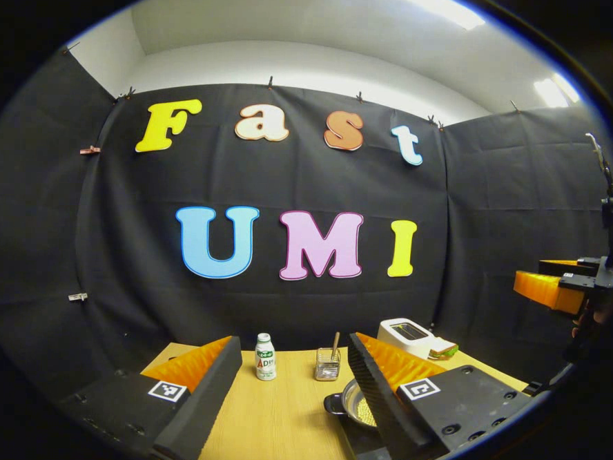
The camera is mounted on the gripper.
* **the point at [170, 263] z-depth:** 29.9 in
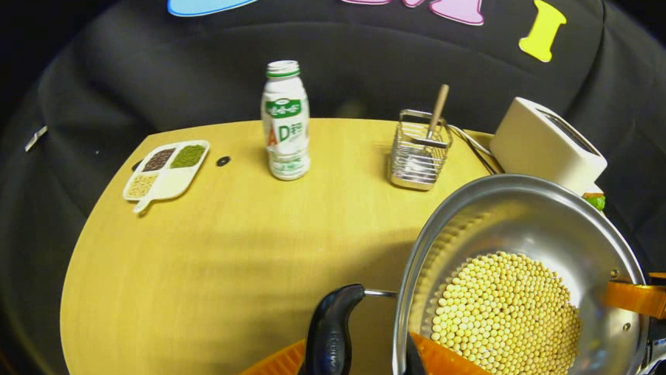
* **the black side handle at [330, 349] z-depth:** 3.4 in
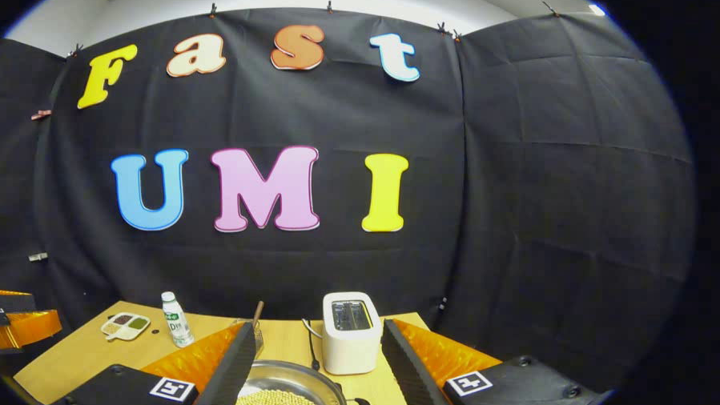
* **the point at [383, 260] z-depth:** 39.1 in
